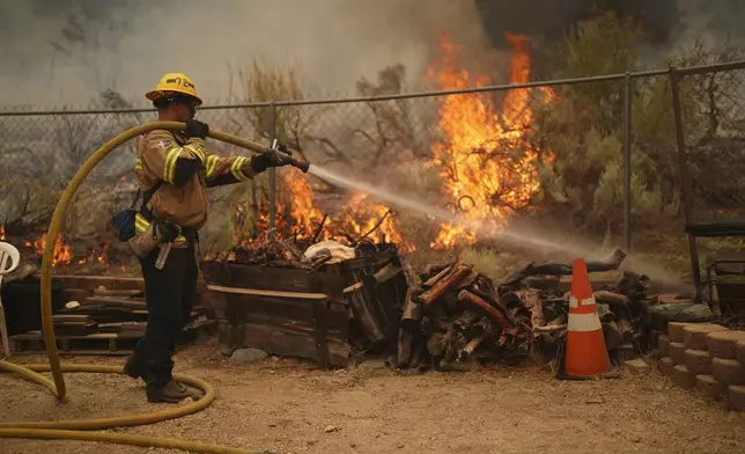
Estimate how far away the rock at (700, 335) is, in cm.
529.1
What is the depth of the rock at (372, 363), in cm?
650.8
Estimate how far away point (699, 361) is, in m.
5.16
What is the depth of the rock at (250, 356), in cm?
680.1
